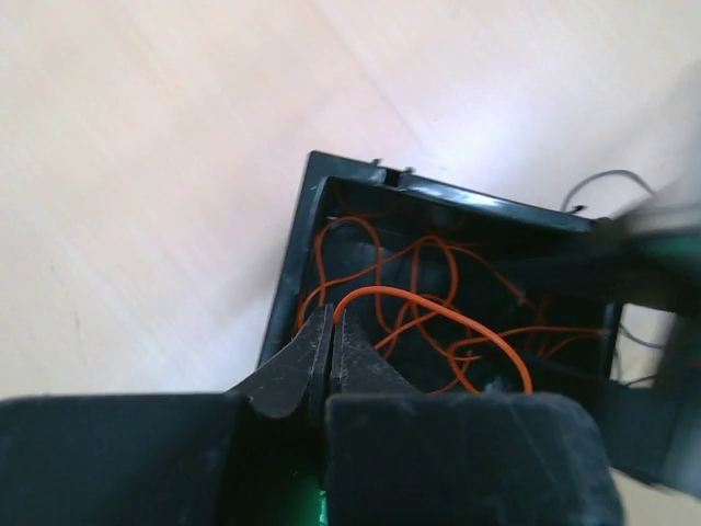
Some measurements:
How far does the point at (144,151) lie from the point of view of this shot (cm)? 23.9
How long would a straight line from the point at (436,90) to the point at (144,151) be (cm)? 17.4
The point at (667,408) closer than the point at (515,80)? Write 1 for yes and 0 for no. 1
Need depth of the point at (230,252) from the camera. Give it in cm. 24.1
Can you see whether the point at (123,300) or the point at (538,208) is farther from the camera? point at (123,300)
The point at (436,90) is how far from the camera (cm)? 25.7
So how far is the point at (515,80) from the point at (230,252) (cm)? 20.1
